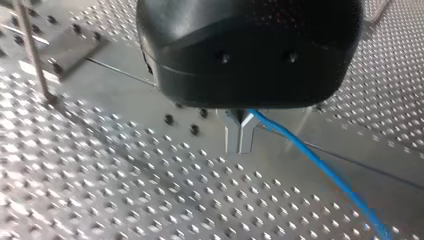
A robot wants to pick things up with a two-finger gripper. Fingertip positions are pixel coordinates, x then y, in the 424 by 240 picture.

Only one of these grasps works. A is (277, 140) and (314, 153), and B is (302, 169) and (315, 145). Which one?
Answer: B

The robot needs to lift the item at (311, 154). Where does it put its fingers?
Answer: [[302, 165], [311, 144]]

